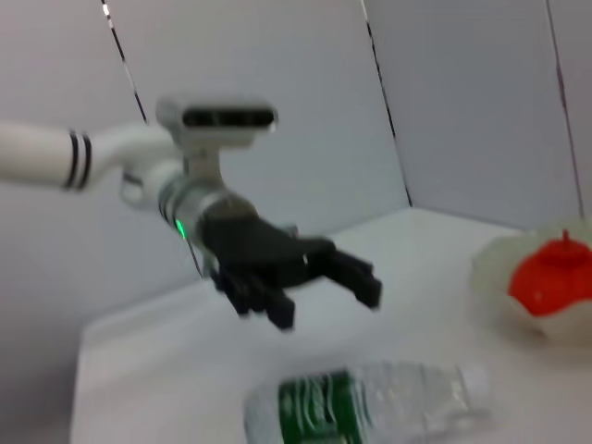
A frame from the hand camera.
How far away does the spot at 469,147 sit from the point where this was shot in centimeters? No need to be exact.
81

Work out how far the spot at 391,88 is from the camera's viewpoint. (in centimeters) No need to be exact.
96

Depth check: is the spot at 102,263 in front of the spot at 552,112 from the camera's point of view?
no

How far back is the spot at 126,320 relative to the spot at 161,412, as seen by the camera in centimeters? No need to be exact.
29

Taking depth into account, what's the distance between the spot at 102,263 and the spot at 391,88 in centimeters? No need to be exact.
56

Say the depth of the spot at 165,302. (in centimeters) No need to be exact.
88

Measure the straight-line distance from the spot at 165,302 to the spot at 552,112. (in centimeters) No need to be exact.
61

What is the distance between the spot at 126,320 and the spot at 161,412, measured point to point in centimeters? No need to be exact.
32

